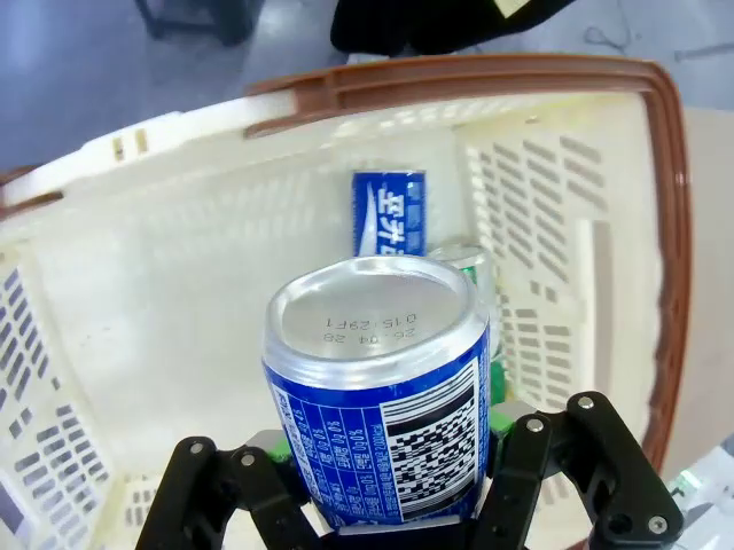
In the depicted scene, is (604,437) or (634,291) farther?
(634,291)

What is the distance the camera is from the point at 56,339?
0.904 feet

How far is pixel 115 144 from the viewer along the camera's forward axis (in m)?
0.10

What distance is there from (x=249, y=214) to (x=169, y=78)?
85.0cm

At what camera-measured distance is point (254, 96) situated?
100mm

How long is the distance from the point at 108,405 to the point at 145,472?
76 millimetres

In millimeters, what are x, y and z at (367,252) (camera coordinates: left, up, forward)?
(1, 19, 271)

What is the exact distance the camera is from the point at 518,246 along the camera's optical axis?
26.7 centimetres

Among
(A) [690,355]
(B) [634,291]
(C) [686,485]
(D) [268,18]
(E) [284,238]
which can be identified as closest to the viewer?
(B) [634,291]

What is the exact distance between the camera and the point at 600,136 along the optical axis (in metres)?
0.16

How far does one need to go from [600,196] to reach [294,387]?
0.549 feet

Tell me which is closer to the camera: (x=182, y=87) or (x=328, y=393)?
(x=328, y=393)

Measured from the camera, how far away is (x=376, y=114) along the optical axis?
121 mm

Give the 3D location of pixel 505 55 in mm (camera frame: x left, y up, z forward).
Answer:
(-40, 67, 105)

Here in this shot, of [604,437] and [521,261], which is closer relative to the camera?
[604,437]

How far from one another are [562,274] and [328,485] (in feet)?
0.62

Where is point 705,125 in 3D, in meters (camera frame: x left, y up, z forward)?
(-0.429, 0.200, 0.373)

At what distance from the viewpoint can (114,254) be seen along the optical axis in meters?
0.28

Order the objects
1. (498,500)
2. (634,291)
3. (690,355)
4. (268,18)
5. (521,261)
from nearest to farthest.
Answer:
(498,500)
(634,291)
(521,261)
(690,355)
(268,18)

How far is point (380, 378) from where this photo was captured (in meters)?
0.08

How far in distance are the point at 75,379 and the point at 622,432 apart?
37.8cm

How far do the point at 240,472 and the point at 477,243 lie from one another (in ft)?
0.87

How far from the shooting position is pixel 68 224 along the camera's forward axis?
0.860 feet
